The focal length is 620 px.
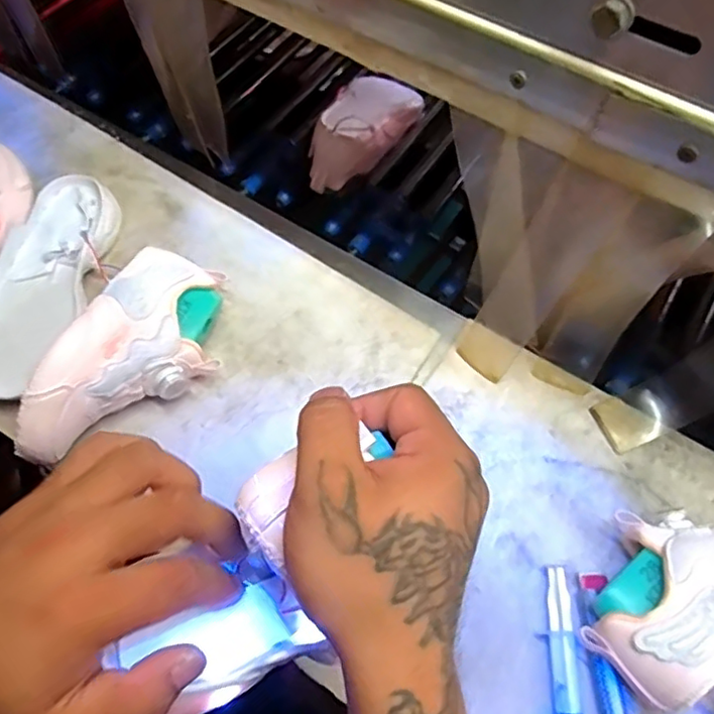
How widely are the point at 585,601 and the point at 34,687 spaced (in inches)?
13.10

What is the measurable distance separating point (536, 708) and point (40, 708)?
29.6 cm

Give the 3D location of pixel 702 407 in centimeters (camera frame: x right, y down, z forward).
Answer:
(25.4, 3.7, 45.8)

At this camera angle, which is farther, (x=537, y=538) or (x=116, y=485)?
(x=537, y=538)

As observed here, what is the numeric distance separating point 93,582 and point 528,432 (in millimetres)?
337

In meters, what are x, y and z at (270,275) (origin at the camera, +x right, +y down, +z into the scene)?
(-0.077, -0.072, 0.554)

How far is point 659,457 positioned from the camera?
1.554 feet

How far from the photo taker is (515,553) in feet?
1.457

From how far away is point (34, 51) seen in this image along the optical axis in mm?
725

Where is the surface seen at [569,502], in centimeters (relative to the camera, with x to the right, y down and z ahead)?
(15.6, 10.7, 45.9)

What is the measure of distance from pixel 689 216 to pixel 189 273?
0.351 metres

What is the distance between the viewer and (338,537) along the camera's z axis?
0.233 metres

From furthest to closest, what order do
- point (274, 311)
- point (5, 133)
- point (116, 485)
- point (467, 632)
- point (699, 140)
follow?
1. point (5, 133)
2. point (274, 311)
3. point (467, 632)
4. point (699, 140)
5. point (116, 485)

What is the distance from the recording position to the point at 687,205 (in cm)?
34.4

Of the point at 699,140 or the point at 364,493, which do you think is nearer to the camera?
the point at 364,493

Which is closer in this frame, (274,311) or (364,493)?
(364,493)

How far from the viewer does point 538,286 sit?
448 mm

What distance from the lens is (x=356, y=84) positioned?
26.42 inches

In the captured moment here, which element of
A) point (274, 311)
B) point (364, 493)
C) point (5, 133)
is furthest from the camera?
point (5, 133)

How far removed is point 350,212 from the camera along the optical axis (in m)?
0.658

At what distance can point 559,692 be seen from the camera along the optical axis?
15.41 inches

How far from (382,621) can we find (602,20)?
287 millimetres

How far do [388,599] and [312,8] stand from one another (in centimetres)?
35.6
